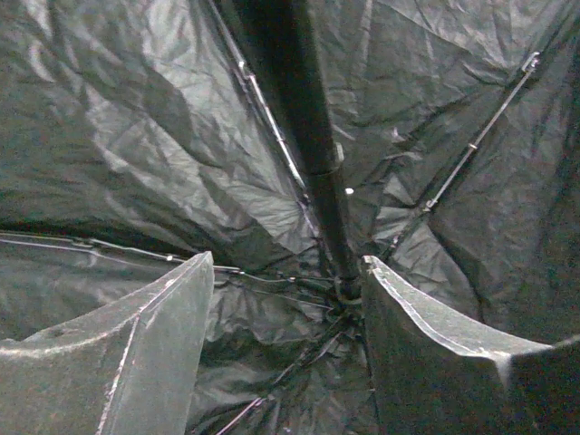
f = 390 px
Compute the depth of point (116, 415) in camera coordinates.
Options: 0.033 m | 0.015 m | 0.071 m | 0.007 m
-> 0.071 m
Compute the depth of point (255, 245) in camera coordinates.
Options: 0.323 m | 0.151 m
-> 0.323 m
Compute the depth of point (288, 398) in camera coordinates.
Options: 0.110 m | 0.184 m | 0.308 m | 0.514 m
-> 0.308 m
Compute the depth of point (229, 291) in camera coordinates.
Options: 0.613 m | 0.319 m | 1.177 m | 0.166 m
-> 0.319 m
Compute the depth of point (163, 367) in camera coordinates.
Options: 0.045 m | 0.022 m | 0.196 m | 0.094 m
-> 0.094 m
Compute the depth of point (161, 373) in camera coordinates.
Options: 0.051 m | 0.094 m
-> 0.094 m
